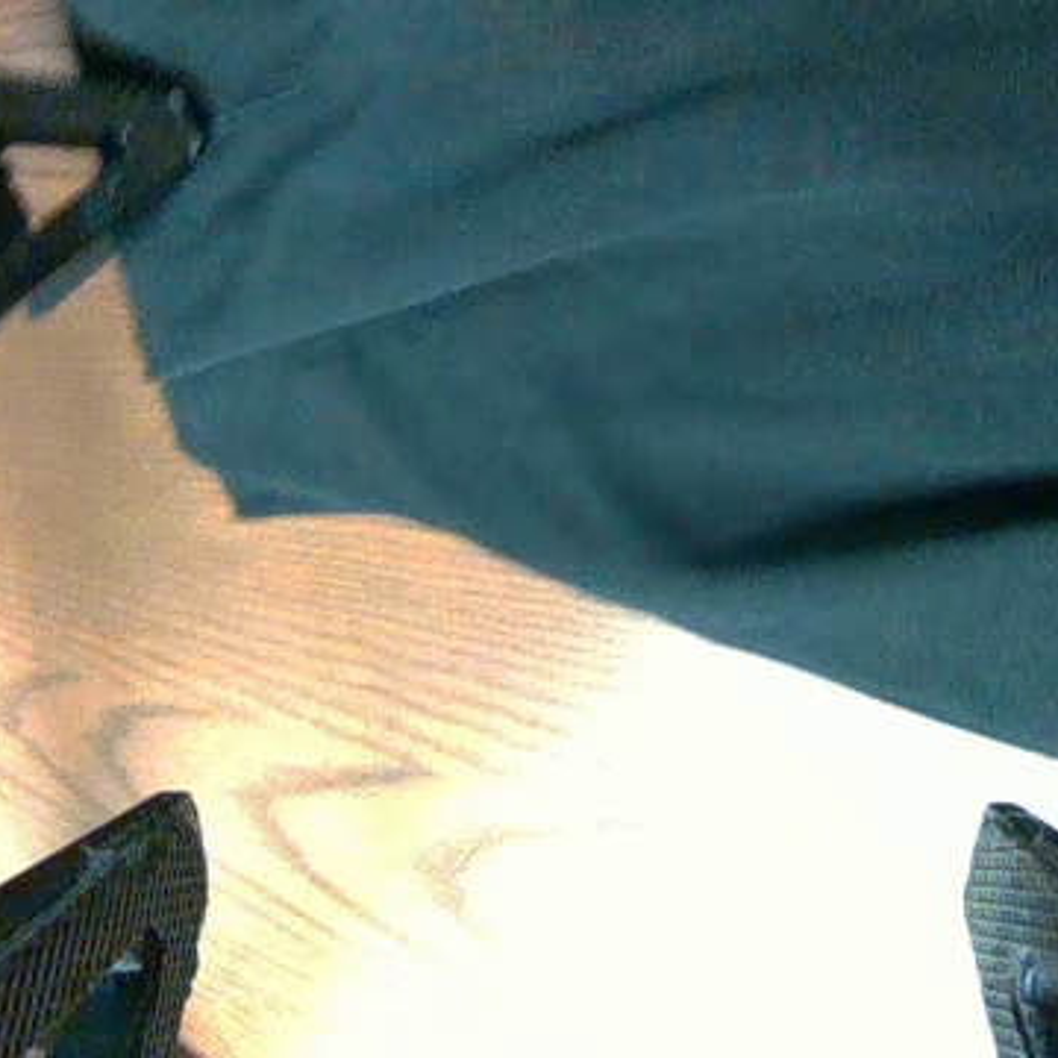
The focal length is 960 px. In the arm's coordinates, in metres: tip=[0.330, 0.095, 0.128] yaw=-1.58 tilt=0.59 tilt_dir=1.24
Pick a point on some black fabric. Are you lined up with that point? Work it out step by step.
Black fabric: at (874, 321)
Spot straight below the gripper: (873, 607)
Offset right in the image ≈ -0.006 m
Offset up in the image ≈ 0.051 m
Image right, in the arm's axes = (cos(yaw), sin(yaw)) = (cos(-1.58), sin(-1.58)) = (-0.009, -1.000)
Image up, in the arm's axes = (-sin(yaw), cos(yaw)) = (1.000, -0.009)
Move = offset right × image right + offset up × image up = -0.006 × (-0.009, -1.000) + 0.051 × (1.000, -0.009) = (0.051, 0.006) m
Goal = tip + move = (0.330, 0.095) + (0.051, 0.006) = (0.381, 0.101) m
Distance to move = √(0.051² + 0.006²) = 0.051 m
Lined up (within 0.02 m)? 0.051 ≥ 0.02, so no
